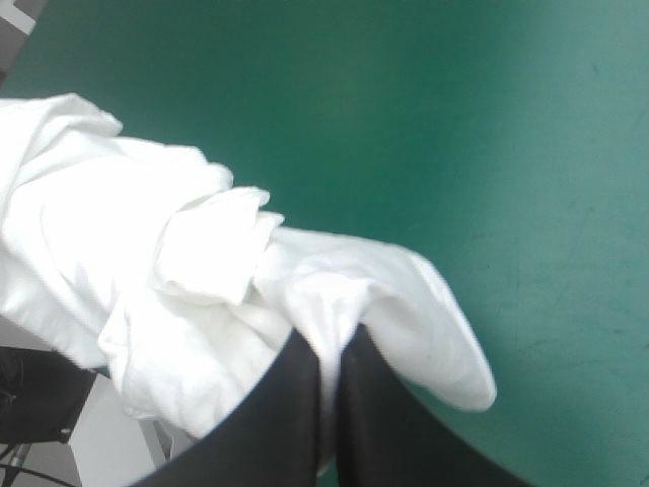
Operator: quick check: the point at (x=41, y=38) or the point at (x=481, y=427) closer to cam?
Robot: the point at (x=481, y=427)
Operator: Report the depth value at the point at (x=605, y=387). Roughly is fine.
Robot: 326 mm
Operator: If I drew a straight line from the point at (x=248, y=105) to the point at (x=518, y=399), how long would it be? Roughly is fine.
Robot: 378 mm
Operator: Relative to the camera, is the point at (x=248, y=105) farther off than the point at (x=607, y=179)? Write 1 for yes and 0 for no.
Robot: 1
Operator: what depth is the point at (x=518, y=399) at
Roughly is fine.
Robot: 345 mm
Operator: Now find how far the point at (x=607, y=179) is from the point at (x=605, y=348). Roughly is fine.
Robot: 120 mm
